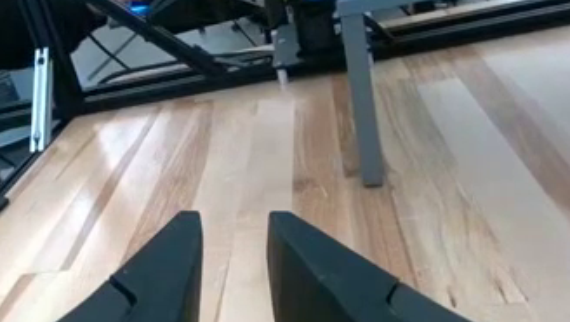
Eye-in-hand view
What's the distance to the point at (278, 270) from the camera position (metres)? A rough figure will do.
approximately 0.10 m

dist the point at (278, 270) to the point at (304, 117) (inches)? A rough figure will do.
approximately 21 in

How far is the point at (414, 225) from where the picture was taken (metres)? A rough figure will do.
approximately 0.42 m

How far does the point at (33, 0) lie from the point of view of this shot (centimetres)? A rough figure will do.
approximately 71 cm

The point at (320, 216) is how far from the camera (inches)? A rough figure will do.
approximately 18 in

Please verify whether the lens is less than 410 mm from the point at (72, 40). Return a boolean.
false

